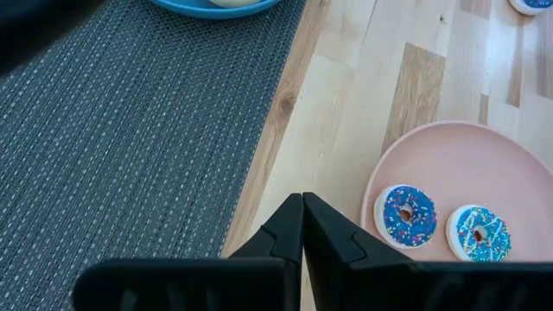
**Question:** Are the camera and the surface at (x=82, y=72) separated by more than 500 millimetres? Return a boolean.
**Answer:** False

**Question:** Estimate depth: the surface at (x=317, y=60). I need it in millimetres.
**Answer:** The z-distance from the camera to the surface at (x=317, y=60) is 266 millimetres.

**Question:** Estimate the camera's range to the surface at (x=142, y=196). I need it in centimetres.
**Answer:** From the viewpoint of this photo, the surface at (x=142, y=196) is 21.0 centimetres away.

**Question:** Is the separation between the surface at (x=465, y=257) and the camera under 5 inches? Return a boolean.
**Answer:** False

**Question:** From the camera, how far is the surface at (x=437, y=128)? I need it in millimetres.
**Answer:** Relative to the camera, the surface at (x=437, y=128) sits at a depth of 239 millimetres.

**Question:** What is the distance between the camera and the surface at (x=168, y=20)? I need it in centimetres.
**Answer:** The surface at (x=168, y=20) lies at roughly 25.5 centimetres from the camera.

